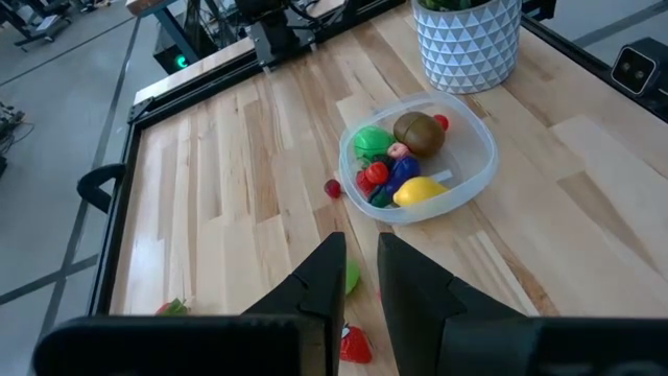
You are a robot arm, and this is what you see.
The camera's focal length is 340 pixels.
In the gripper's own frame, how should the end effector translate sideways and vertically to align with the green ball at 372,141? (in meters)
right: 0.032 meters, down: 0.029 meters
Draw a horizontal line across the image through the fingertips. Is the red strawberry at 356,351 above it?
no
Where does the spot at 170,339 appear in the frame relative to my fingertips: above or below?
below
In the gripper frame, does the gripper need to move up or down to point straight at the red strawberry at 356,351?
down
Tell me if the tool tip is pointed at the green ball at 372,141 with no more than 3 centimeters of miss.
no
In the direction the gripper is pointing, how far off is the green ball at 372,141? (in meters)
0.317 meters
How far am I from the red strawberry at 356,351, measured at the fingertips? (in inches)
9.4 inches
